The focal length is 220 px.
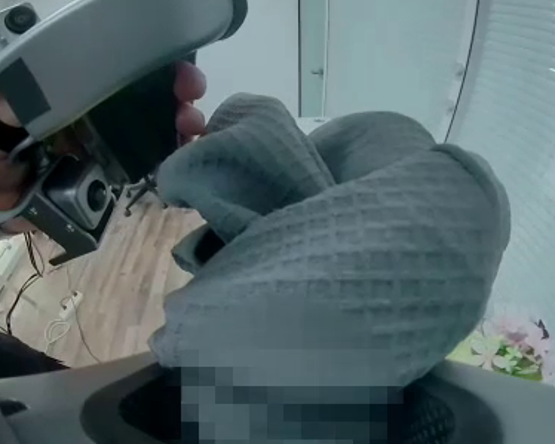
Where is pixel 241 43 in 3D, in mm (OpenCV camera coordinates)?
(-364, -1764, 1900)

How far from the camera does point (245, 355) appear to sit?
0.203 ft

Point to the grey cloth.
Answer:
[339,254]

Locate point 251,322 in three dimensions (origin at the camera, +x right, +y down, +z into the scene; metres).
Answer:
(-0.008, 0.030, 0.063)

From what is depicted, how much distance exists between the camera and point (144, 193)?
2123 millimetres

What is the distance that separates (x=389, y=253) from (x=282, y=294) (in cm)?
3.4

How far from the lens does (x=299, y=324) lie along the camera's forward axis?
0.200 ft

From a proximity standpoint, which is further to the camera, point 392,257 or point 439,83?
point 439,83

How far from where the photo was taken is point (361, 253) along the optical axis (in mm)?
62

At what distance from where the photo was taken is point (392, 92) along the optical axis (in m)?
0.707

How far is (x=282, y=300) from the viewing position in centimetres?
6.2

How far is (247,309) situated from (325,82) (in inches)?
64.07

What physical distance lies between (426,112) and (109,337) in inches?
71.42

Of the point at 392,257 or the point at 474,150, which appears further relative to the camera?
the point at 474,150

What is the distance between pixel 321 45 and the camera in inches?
51.40

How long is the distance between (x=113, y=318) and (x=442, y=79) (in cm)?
186.9

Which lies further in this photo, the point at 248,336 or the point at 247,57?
the point at 247,57

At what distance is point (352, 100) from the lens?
1038 mm
